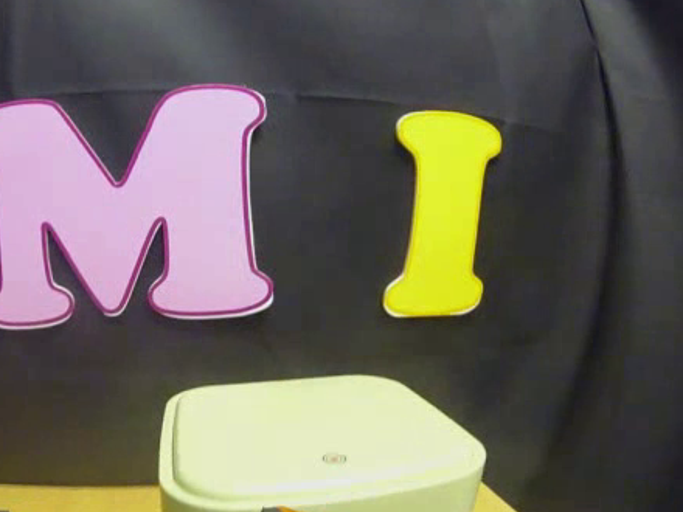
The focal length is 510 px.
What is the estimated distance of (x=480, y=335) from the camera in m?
0.71

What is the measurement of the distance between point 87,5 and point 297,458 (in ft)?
1.84

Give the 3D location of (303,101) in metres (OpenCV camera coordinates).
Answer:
(-0.031, -0.200, 0.559)

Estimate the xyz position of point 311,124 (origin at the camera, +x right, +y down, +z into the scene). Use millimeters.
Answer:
(-25, -170, 567)

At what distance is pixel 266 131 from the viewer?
551mm

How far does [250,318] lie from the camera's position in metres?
0.59

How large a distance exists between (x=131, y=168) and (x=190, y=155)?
0.220 ft

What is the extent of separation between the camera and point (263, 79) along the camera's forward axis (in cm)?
54.0

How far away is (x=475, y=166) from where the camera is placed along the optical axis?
2.112 ft

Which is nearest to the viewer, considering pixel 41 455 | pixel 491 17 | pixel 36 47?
pixel 36 47

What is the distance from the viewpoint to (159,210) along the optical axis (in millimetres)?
524

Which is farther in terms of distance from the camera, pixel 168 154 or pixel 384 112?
pixel 384 112

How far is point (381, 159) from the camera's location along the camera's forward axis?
23.69 inches

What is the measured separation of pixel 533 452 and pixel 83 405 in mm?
777

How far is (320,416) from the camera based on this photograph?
0.34 m

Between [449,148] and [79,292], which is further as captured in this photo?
[449,148]

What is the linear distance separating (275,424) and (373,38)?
0.51 metres

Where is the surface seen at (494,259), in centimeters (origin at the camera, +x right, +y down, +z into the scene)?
(22.1, 0.0, 68.8)

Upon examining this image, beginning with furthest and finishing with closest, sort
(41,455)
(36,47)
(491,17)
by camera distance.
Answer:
(491,17), (41,455), (36,47)

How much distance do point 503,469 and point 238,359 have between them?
0.56m

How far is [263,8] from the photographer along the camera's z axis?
528 millimetres

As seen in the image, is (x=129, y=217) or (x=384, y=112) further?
(x=384, y=112)

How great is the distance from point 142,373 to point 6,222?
26.8 cm
